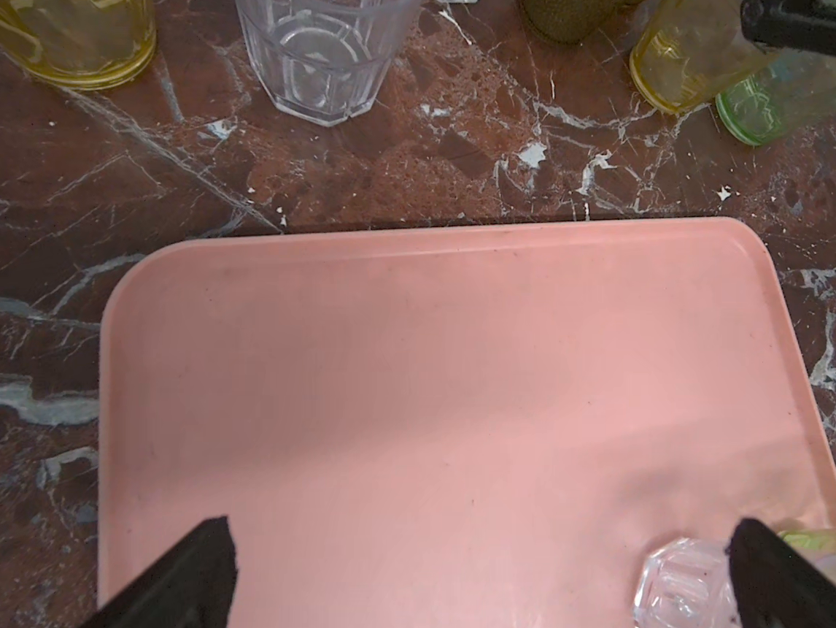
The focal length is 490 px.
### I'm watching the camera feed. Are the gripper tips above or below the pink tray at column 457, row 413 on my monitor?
Below

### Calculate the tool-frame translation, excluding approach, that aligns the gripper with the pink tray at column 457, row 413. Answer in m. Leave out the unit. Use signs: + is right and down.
(-0.012, 0.081)

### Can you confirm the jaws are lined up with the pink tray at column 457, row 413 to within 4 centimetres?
No

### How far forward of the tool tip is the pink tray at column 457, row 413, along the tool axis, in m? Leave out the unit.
0.127

